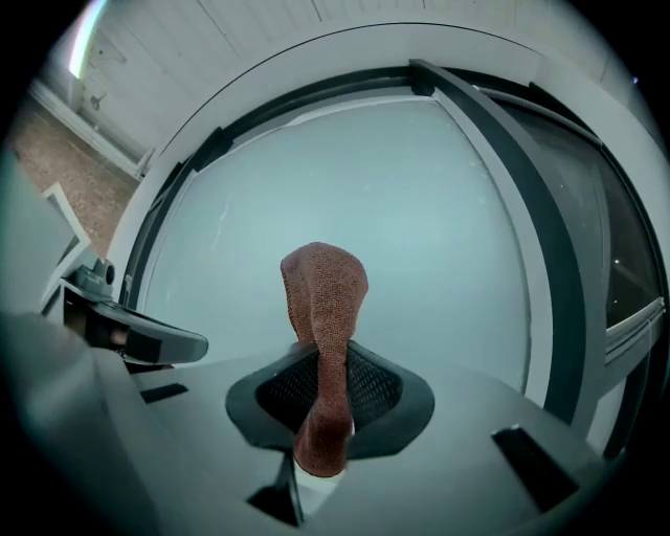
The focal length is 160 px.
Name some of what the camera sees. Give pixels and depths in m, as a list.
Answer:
- cloth [326, 298]: 0.100 m

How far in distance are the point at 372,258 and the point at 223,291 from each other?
0.398m

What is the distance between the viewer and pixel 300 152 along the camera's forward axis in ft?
1.570

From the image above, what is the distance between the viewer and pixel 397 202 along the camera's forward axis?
1.014 feet

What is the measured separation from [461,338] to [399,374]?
0.232m

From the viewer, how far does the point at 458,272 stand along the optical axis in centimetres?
23.3

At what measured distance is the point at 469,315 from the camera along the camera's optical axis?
0.207 meters

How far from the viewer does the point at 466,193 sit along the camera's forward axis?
268mm

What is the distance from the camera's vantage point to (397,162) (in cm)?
34.4

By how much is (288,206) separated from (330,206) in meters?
0.123

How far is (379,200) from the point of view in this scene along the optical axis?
1.058 ft

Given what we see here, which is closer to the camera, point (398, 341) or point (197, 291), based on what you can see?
point (398, 341)

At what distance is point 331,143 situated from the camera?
0.446 m

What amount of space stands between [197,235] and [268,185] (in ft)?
1.293

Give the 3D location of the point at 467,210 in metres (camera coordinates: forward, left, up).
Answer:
(0.257, -0.268, 0.111)

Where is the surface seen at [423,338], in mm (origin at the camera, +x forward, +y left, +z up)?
(220, -140, -117)

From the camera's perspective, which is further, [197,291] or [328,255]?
[197,291]

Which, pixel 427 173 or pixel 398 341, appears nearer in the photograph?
pixel 398 341
